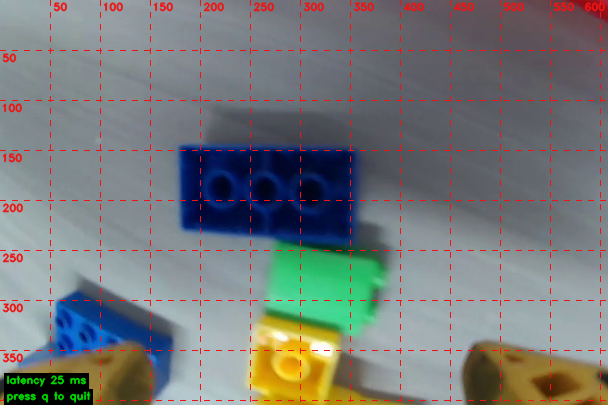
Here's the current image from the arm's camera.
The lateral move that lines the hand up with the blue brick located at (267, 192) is 0.018m to the left.
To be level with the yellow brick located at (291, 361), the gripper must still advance 0.038m.
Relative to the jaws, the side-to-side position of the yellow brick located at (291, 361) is 0.011m to the left.
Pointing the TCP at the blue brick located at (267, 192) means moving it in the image up.
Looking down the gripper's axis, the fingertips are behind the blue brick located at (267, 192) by 0.067m.
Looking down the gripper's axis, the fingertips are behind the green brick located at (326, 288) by 0.050m.
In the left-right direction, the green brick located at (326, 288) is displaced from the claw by 0.003m to the right.
